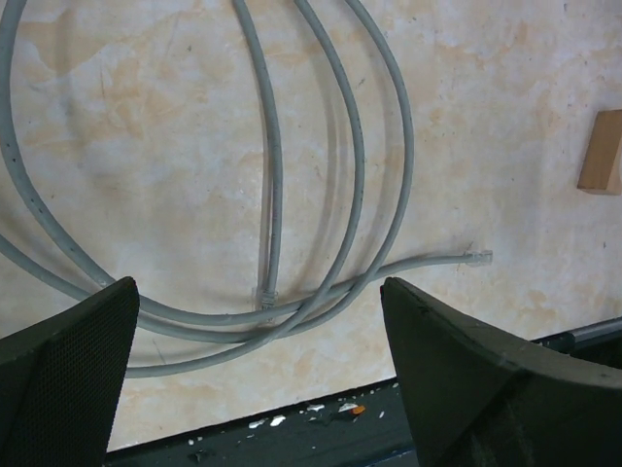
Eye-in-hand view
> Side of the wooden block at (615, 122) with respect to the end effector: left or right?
Right.
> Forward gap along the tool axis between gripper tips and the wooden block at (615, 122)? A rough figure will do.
10 in.
